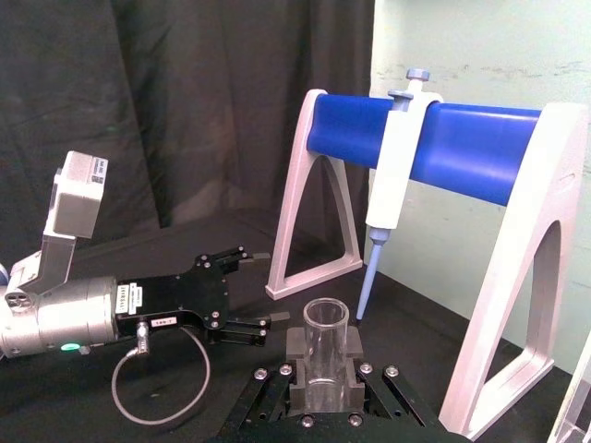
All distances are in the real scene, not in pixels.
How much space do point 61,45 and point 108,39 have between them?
0.070 m

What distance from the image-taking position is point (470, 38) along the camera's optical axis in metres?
0.653

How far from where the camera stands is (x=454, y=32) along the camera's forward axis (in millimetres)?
673

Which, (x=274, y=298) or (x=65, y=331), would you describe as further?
(x=274, y=298)

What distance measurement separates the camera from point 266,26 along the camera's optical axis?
709mm

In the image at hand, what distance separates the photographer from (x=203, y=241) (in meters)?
0.702

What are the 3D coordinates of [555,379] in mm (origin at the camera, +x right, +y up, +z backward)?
(269, -163, -372)

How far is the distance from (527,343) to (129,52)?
71.0 centimetres

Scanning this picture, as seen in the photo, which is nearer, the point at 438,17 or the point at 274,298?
the point at 274,298

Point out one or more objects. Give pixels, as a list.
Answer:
- test tube (325, 341)

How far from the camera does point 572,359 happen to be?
2.149 ft

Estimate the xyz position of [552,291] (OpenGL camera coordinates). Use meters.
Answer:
(0.227, -0.061, -0.317)

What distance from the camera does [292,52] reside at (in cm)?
74.3

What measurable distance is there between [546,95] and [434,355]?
1.526ft

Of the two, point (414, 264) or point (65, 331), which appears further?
point (414, 264)

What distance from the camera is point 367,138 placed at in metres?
0.374

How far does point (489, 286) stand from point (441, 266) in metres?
0.603

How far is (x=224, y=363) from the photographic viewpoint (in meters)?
0.404
